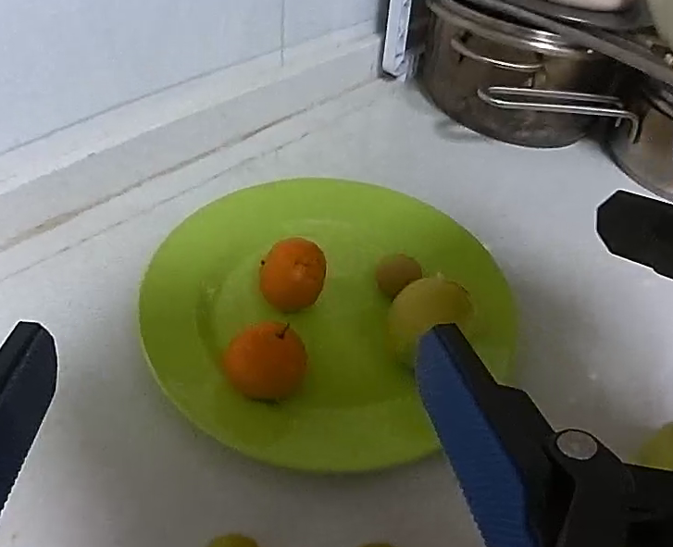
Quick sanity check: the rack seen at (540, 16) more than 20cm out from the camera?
Yes.
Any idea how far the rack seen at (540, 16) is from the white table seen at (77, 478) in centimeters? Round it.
46cm.
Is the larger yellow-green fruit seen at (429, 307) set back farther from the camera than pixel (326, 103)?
No.
